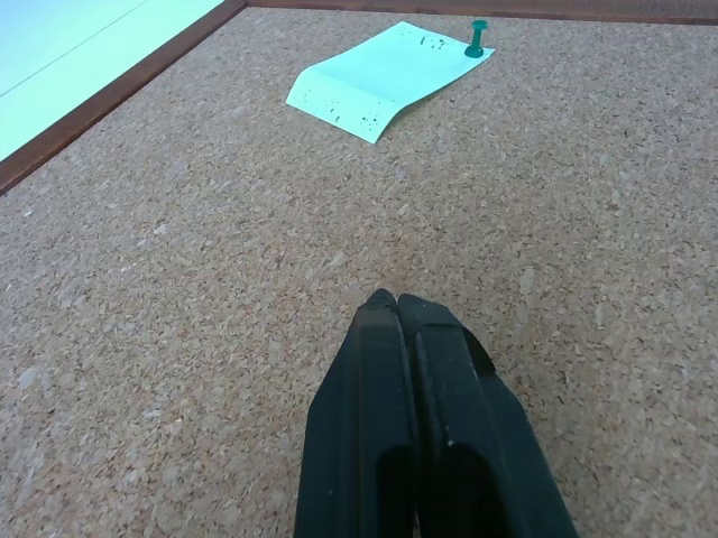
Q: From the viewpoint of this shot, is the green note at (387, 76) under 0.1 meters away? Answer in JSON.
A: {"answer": false}
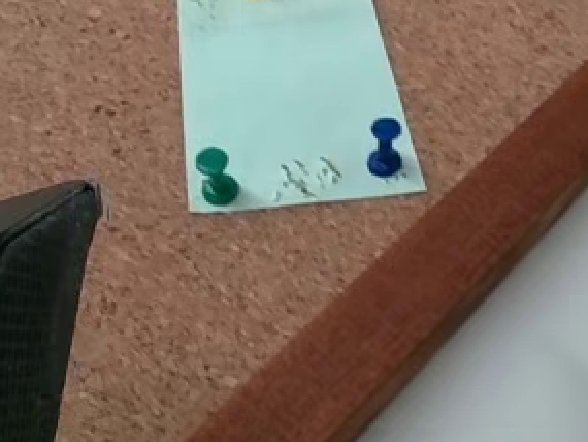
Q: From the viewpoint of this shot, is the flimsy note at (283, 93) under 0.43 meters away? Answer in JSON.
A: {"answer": true}
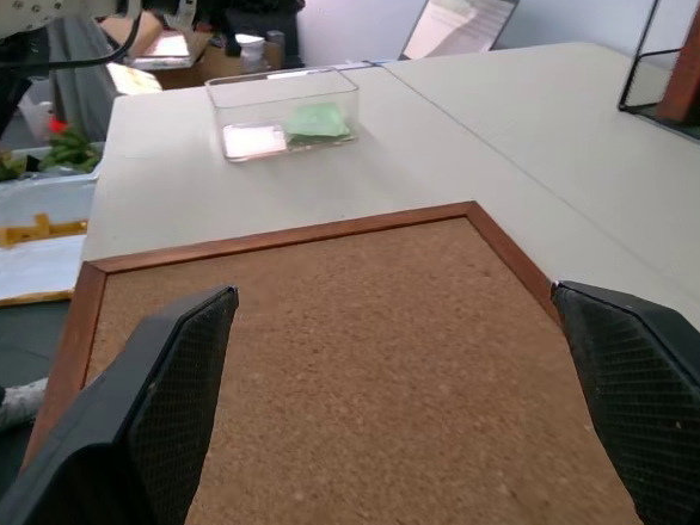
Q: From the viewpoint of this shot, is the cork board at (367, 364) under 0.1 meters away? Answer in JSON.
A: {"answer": false}
